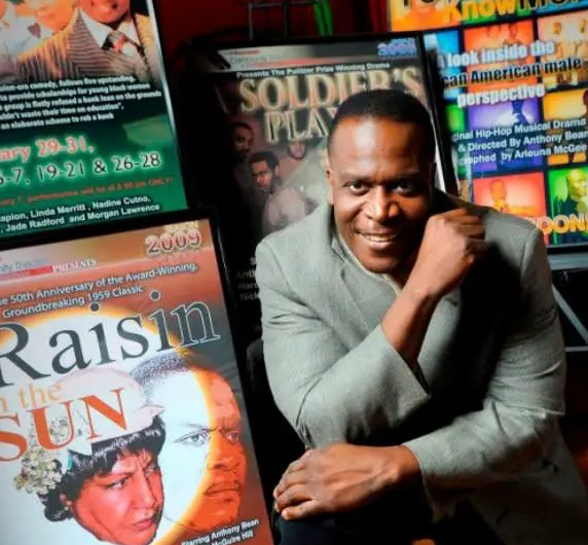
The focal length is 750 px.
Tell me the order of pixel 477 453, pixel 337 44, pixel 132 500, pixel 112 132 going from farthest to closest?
pixel 337 44 → pixel 112 132 → pixel 132 500 → pixel 477 453

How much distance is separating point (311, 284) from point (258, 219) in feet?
2.80

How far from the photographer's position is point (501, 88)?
2.45 m

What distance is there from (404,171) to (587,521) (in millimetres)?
750

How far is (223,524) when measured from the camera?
1.59 m

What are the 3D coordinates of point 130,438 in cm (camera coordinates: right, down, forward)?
(-33, 33, 153)

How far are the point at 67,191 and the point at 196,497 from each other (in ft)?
2.57

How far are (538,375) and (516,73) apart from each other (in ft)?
4.63

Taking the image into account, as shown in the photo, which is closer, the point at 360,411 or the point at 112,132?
the point at 360,411

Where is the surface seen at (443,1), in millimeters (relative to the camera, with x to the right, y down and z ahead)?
(507, -919, 2489)

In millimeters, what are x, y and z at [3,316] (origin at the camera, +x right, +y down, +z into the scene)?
(-547, 82, 1452)

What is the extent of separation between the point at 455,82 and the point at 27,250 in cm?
159

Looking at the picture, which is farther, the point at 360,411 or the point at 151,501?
the point at 151,501

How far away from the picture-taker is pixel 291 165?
227cm

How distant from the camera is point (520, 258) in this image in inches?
52.9

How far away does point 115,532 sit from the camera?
151cm

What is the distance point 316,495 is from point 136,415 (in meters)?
0.45

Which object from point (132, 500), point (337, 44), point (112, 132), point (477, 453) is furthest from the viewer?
point (337, 44)

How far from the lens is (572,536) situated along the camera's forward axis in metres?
1.37

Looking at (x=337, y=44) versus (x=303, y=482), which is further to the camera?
(x=337, y=44)

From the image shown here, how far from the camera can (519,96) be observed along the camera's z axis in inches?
95.7

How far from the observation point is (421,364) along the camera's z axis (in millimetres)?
1377

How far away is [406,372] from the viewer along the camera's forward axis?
4.10 feet
